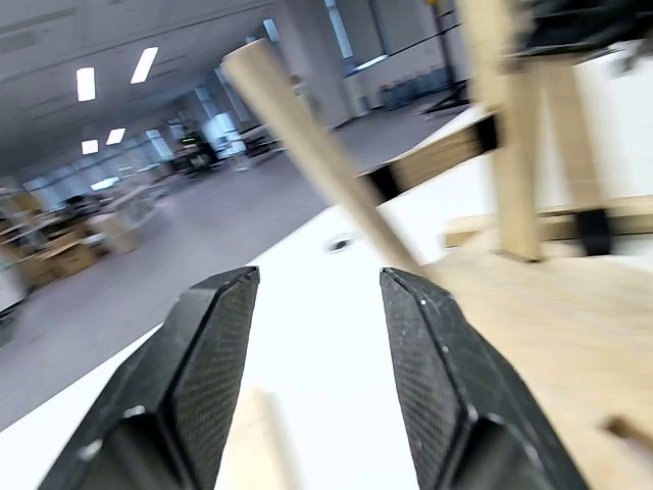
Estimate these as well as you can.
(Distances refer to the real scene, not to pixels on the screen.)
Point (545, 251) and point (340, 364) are 19.5 centimeters apart.
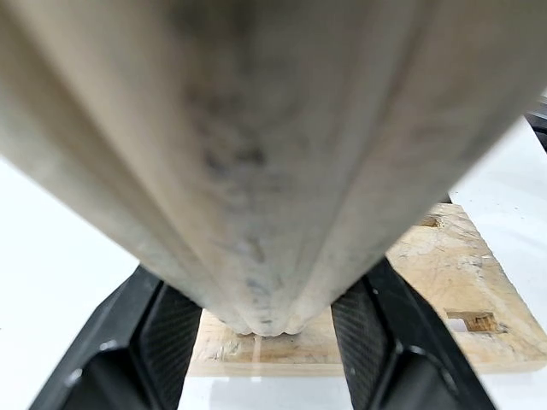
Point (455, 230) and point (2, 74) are 17.3 centimeters apart.
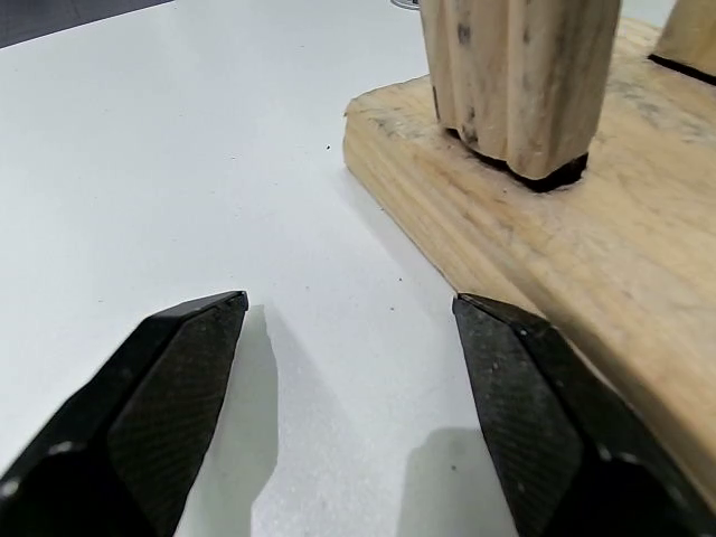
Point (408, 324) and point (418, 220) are 3.3 centimeters apart.
